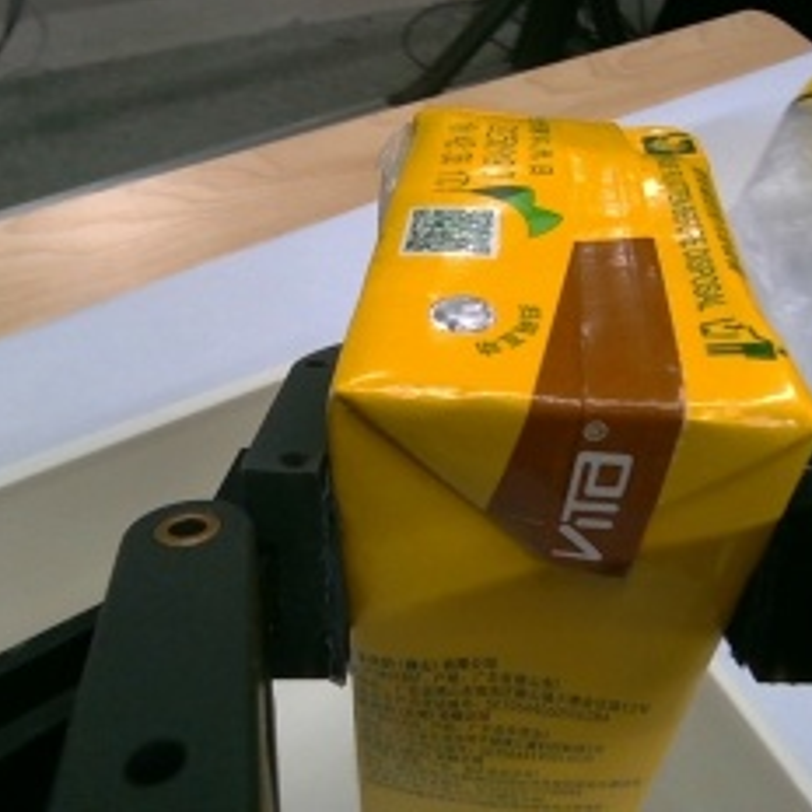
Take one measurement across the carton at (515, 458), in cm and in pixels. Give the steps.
True size: about 4.4 cm
Endpoints: (334, 458), (810, 458)
Apparent size = 810 - 334 = 476 px
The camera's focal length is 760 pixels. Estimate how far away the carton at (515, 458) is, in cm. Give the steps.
Distance from the camera = focal length * true size / apparent size = 760 * 4.4 / 476 = 7.0 cm
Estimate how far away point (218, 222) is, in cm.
35.8
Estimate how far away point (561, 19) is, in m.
1.60
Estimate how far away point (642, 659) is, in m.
0.09
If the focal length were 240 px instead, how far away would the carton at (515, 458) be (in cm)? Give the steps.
Distance from the camera = focal length * true size / apparent size = 240 * 4.4 / 476 = 2.2 cm
